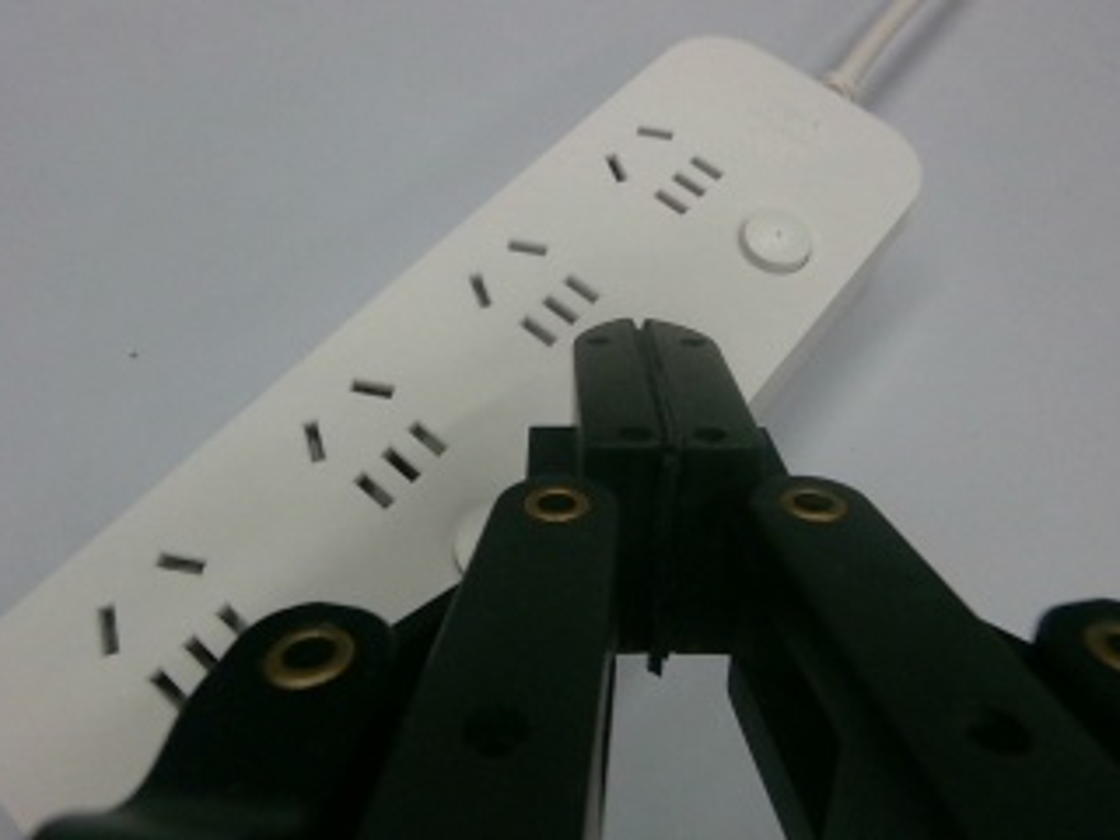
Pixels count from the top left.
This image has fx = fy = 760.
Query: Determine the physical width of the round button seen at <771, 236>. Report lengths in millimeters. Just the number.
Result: 15
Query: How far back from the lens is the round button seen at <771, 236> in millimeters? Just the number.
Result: 155
